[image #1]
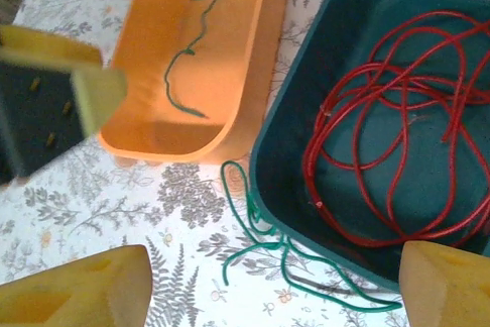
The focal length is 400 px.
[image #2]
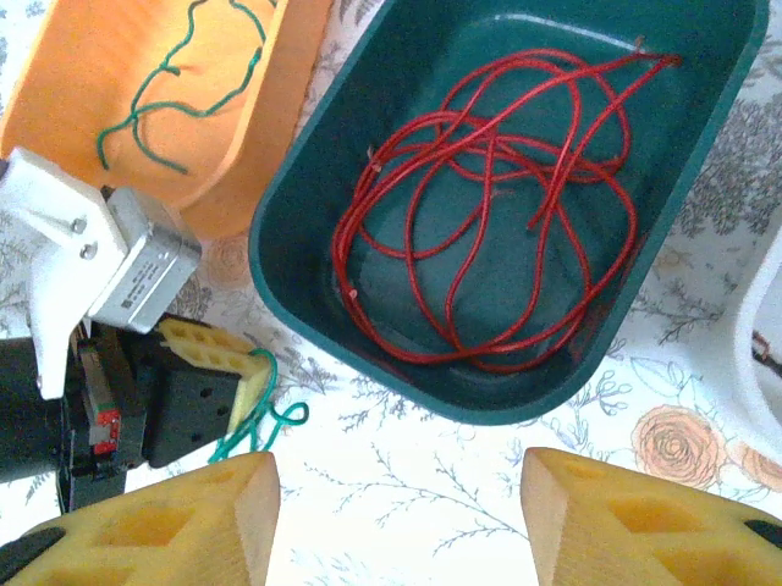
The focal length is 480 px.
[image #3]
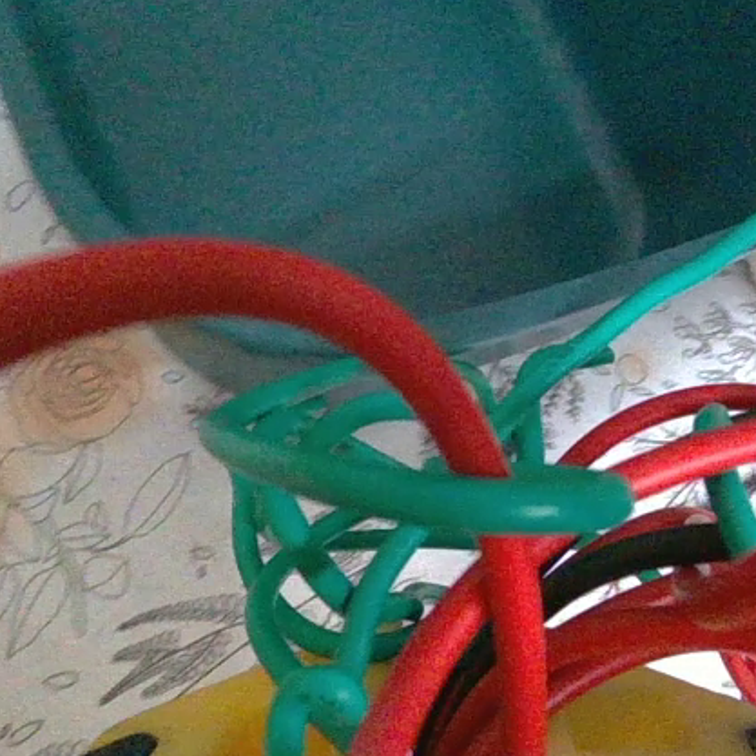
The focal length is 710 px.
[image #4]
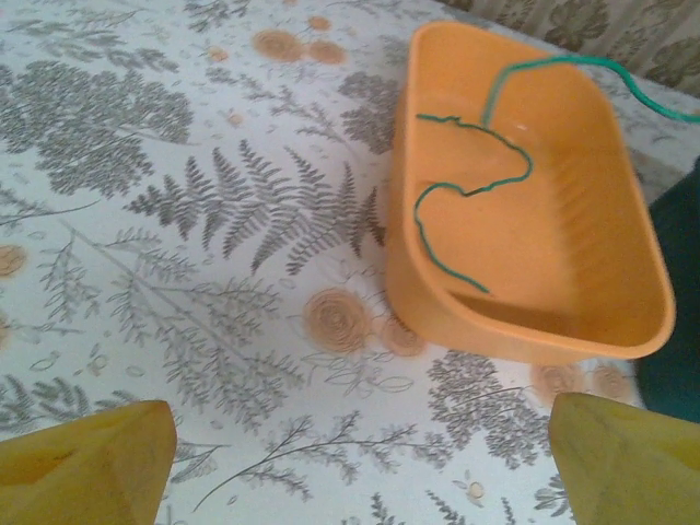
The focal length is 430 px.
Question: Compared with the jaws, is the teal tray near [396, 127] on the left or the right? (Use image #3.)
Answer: left

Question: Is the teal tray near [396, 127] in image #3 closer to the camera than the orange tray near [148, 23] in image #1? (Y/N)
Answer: Y

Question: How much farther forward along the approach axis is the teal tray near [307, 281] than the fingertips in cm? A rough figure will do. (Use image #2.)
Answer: 16

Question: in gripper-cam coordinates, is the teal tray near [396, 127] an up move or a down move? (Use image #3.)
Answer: up

